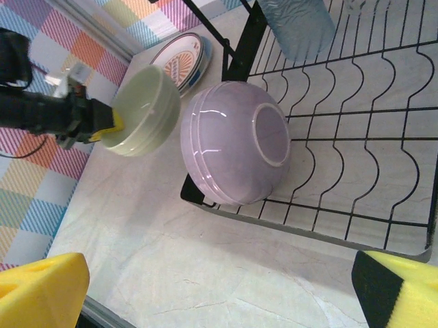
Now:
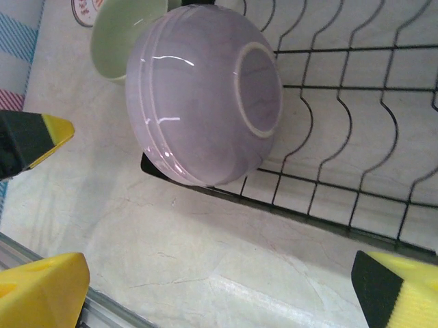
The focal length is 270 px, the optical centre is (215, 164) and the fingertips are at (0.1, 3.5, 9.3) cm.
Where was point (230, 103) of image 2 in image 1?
[250, 141]
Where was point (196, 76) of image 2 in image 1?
[227, 123]
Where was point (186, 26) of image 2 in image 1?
[222, 92]
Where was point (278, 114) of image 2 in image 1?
[286, 152]
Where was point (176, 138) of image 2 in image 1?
[214, 164]
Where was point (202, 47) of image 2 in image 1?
[232, 105]
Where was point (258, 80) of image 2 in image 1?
[270, 127]
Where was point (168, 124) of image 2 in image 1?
[208, 154]
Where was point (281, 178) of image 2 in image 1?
[290, 207]
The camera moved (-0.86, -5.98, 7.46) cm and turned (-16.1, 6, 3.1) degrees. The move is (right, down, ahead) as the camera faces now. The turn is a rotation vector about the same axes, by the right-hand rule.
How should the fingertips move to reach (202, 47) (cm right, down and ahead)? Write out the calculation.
In image 1: (232, 105)
Lens distortion: small
With the camera's turn undone = (232, 105) rotated by (16.1, -6, -3.1) degrees = (198, 18)
Parallax in y = 18 - 47 = -29 px
Pixels from centre = 18 - 164 = -146 px
Depth = (focal length × move down - pixels from centre × move ahead) / parallax = (270 × (-5.98) - (-146) × 7.46) / (-29) = (-1614.6 - (-1089.16)) / (-29) = -525.44 / (-29) = 18.1 cm
Right of the camera = (x - centre x) × depth / focal length = (202 - 215) × 18.1 / 270 = -0.9 cm
Down from the camera = (y - centre y) × depth / focal length = (47 - 164) × 18.1 / 270 = -7.8 cm
Offset = (right, down, depth) - fingertips = (-0.9, -7.8, 18.1) - (0.1, 3.5, 9.3) = (-1.0, -11.3, 8.8) cm
Between the fingers? no
